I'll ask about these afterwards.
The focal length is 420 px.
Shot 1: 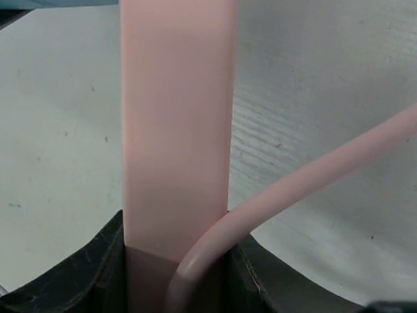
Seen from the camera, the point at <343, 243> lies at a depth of 20.9 centimetres.
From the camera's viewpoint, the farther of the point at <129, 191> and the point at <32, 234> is the point at <32, 234>.
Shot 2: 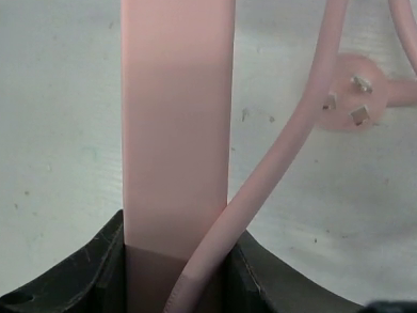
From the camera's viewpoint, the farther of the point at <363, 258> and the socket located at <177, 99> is the point at <363, 258>.
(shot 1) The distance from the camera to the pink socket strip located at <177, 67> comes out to 9.9 centimetres.
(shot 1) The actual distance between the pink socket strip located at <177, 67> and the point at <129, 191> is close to 3.3 centimetres.
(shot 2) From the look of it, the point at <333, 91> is 21.3 centimetres from the camera.
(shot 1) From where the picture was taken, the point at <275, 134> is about 21.7 centimetres away.
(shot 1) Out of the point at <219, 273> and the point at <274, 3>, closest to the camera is the point at <219, 273>.
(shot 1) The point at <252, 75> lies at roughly 21.8 centimetres from the camera.
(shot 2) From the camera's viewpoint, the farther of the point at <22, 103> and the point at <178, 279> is the point at <22, 103>.
